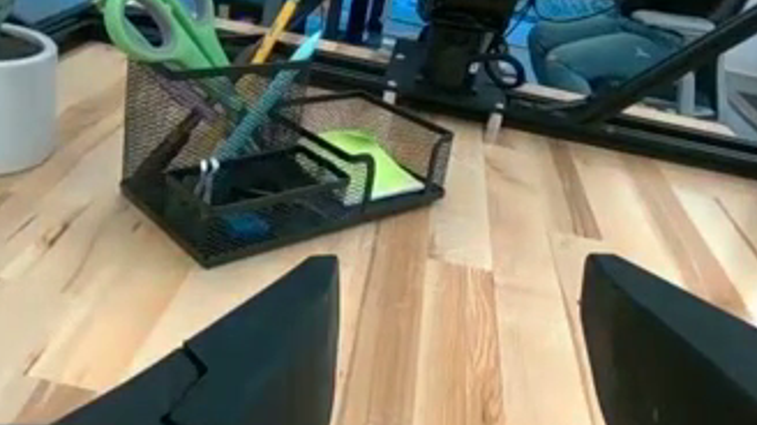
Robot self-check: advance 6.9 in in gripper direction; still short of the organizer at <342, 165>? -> yep
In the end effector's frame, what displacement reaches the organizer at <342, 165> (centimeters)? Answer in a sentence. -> The gripper should go 5.0 cm to the left, 12.7 cm down and 39.9 cm forward.
